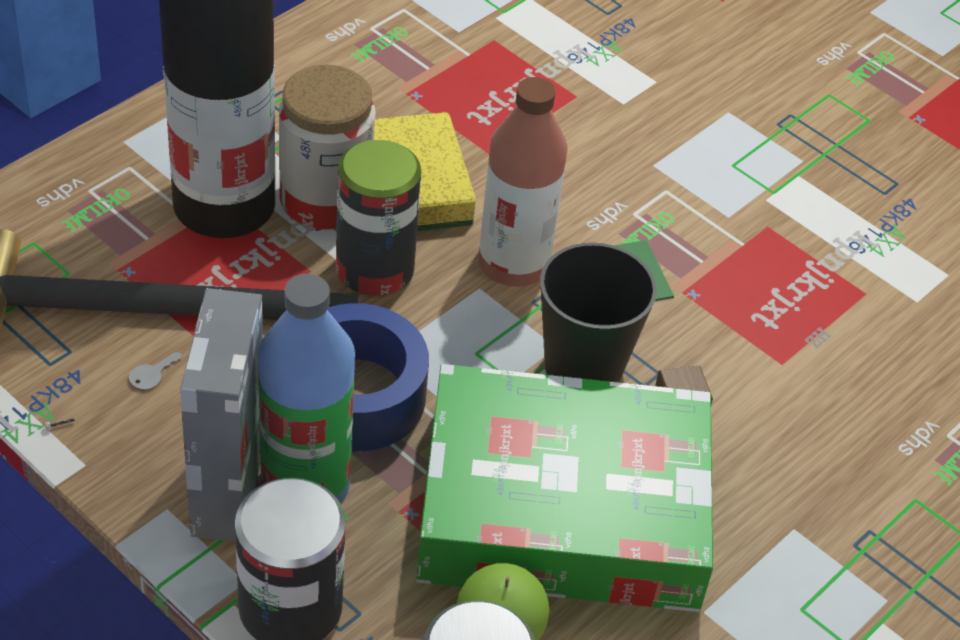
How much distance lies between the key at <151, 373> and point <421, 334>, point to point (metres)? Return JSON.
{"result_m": 0.2}
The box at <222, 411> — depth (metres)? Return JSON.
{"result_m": 1.2}
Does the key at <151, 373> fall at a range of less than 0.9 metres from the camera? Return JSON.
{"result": false}
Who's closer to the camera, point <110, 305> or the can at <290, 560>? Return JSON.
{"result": "can at <290, 560>"}
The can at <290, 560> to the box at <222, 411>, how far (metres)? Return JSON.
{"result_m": 0.1}
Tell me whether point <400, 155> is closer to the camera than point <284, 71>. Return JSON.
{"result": true}
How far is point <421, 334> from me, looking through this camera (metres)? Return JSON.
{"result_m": 1.4}
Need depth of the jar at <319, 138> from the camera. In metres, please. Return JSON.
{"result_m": 1.5}
